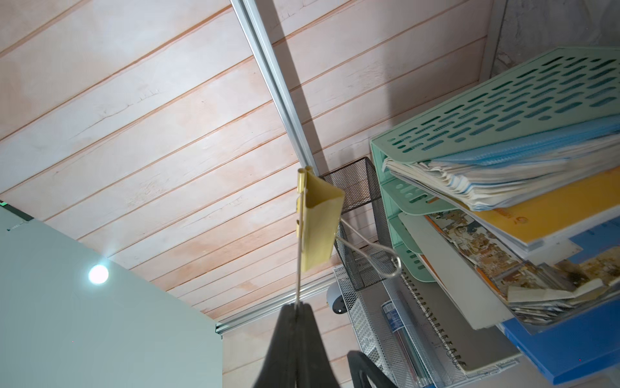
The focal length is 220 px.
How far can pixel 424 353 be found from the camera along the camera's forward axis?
515 millimetres

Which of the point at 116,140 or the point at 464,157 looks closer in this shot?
the point at 464,157

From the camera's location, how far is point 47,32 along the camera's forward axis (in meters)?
0.295

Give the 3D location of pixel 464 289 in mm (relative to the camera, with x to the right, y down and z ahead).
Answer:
(206, 114, 268)

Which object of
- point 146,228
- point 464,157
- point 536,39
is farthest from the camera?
point 146,228

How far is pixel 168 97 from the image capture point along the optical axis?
1.234 ft

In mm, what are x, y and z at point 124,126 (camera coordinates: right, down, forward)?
(-313, -108, 392)

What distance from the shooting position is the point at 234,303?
0.830m

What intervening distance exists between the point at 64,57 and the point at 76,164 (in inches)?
7.33

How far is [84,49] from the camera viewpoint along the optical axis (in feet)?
1.033

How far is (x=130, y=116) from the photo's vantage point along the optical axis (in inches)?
15.09

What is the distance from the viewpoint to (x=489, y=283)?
0.247m

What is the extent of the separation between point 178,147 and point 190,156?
27 millimetres

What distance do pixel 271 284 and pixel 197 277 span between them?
25.5 centimetres

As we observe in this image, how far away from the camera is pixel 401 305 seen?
0.586 meters

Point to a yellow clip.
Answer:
(319, 220)

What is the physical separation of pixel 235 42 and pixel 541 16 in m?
0.437
